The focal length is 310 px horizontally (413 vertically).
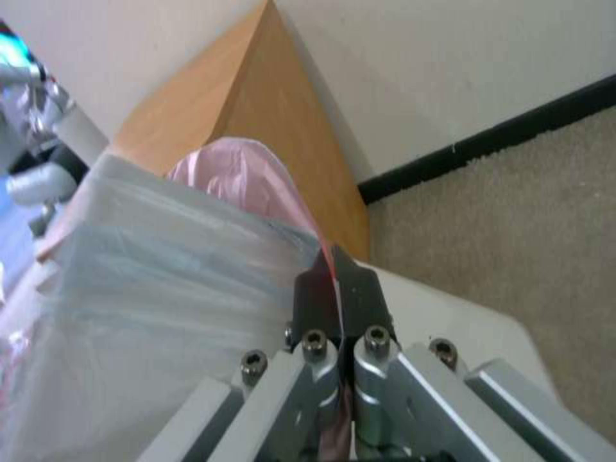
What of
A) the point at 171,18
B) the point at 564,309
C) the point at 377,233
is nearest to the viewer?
the point at 564,309

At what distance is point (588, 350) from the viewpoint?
46.3cm

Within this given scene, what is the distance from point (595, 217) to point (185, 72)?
76.0 centimetres

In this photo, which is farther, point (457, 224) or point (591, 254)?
point (457, 224)

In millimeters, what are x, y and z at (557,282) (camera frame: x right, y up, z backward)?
(414, -64, -528)

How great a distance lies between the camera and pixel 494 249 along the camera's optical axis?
1.990 ft

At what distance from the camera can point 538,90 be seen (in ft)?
2.024

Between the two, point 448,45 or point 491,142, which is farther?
point 491,142

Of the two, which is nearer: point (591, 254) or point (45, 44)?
point (591, 254)

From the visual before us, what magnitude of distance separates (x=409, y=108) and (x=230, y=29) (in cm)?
37.9

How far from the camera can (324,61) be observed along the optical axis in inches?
24.66

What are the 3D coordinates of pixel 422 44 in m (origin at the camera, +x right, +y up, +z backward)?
(0.209, 0.262, -0.588)

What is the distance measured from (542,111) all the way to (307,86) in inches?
18.94

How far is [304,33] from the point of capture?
0.595 meters

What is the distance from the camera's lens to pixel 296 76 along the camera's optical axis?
0.567m

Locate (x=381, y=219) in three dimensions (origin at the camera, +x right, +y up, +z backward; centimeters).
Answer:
(17.6, 2.3, -78.1)

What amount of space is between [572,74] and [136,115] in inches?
33.59

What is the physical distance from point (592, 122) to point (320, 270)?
0.760 meters

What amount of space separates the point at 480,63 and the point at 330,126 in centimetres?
30.5

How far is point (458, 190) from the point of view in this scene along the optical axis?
0.708m

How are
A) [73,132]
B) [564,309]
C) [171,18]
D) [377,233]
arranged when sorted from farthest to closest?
[73,132]
[377,233]
[171,18]
[564,309]

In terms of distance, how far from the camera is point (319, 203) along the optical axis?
543 millimetres

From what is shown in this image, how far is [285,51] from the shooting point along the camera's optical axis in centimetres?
54.5
